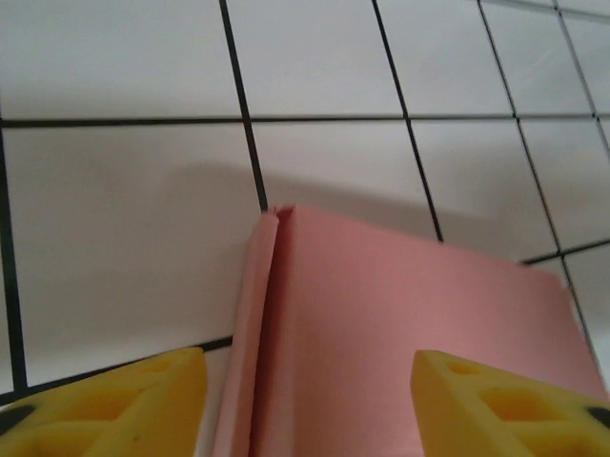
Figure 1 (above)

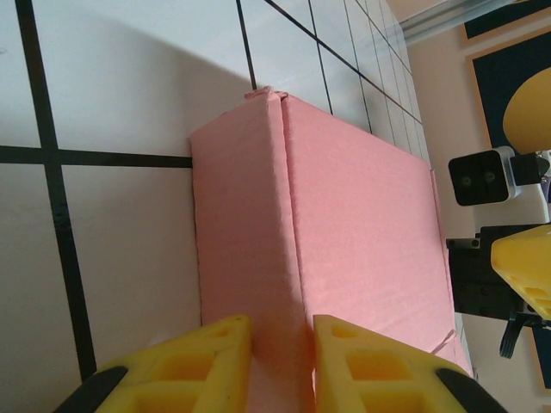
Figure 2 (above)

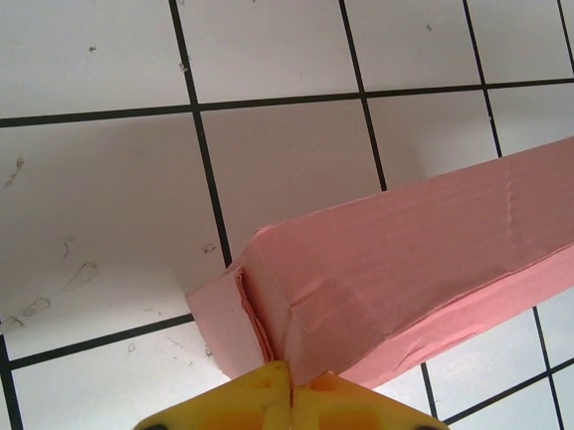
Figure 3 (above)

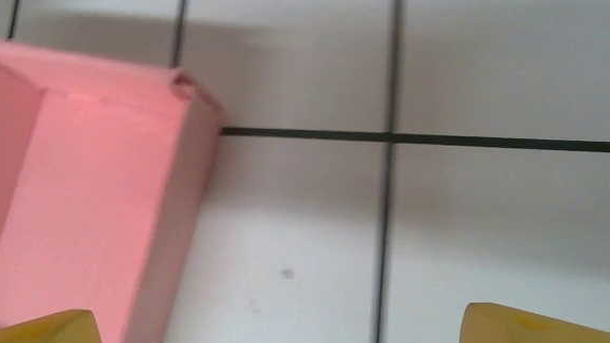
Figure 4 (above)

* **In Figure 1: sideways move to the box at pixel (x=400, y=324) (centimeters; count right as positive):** 3
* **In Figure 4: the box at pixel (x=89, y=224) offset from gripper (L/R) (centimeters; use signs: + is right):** -9
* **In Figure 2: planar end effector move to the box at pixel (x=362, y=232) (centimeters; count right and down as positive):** 3, -1
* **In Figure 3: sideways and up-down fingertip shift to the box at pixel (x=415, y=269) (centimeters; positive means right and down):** 3, -2
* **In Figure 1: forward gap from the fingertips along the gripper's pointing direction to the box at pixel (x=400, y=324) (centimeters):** 4
